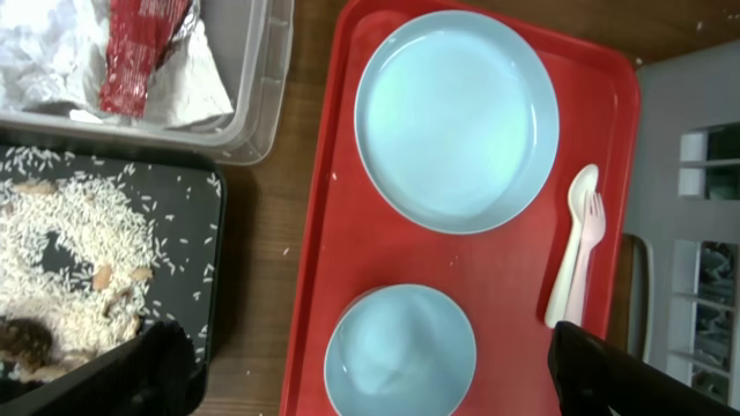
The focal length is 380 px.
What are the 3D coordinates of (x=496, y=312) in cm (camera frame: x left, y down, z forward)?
(-11.7, 9.6, 34.8)

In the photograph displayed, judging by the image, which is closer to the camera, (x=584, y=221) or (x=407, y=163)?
(x=407, y=163)

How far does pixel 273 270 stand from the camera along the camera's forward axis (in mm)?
304

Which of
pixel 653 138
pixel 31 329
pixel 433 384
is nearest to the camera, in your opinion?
pixel 31 329

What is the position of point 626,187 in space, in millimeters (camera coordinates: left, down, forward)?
(-249, -21, 363)

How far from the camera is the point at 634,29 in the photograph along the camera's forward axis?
14.62 inches

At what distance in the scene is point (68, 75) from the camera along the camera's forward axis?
0.248 m

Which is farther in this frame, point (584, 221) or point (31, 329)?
point (584, 221)

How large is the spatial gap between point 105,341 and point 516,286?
341mm

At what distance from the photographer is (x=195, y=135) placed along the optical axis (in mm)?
274

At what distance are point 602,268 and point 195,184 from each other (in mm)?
376

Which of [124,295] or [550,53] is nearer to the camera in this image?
[124,295]

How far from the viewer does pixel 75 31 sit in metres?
0.253

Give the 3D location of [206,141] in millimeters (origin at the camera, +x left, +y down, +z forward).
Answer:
(121, -50, 275)

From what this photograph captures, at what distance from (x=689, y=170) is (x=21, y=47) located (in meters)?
0.520

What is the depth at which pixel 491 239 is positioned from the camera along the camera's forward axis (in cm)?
34.4

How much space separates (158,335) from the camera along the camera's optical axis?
0.272 ft

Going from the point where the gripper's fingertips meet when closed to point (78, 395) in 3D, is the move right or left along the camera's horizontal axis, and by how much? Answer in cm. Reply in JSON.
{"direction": "left", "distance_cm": 4.7}

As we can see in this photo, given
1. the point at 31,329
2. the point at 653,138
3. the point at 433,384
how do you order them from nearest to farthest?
the point at 31,329 → the point at 433,384 → the point at 653,138

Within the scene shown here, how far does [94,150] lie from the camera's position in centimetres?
26.3

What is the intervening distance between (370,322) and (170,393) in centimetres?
24.4

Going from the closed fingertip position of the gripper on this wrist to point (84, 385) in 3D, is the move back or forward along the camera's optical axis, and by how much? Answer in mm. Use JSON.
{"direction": "back", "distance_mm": 32}

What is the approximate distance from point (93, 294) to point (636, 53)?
0.527 m

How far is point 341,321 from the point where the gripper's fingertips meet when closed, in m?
0.221

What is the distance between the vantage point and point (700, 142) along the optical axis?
316mm

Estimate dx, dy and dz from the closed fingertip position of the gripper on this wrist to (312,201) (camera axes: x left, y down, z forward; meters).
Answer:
(0.045, -0.040, 0.203)

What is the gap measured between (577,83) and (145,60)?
0.369 metres
